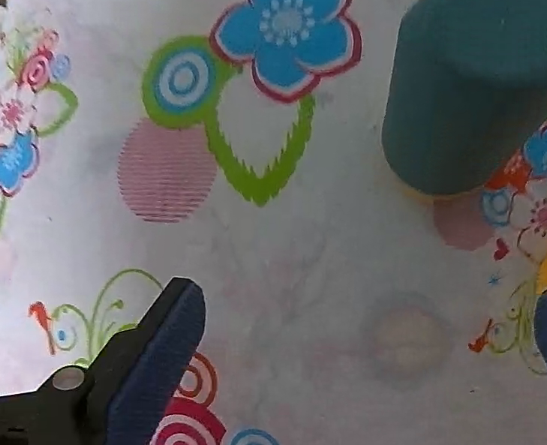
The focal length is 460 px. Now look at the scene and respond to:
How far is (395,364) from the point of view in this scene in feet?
0.677

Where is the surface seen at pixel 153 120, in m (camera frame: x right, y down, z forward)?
(-0.068, -0.054, 0.247)

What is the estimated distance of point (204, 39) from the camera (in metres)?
0.251

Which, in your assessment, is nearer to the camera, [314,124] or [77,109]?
[314,124]

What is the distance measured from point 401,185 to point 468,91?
105 millimetres

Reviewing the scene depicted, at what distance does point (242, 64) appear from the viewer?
0.244 metres

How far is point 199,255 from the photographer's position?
230mm

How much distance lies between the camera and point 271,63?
9.52 inches

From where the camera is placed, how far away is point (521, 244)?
20.5 centimetres

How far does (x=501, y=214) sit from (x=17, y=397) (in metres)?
0.214

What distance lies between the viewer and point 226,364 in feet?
0.719

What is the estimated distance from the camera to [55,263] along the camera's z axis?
0.243 metres

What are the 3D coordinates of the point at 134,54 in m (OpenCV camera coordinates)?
(-0.087, -0.097, 0.257)

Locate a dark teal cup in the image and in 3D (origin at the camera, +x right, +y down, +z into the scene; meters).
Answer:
(471, 85), at (0.054, -0.037, 0.115)

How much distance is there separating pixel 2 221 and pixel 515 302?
294 millimetres

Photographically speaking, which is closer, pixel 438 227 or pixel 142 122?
pixel 438 227

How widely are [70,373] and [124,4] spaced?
0.838ft
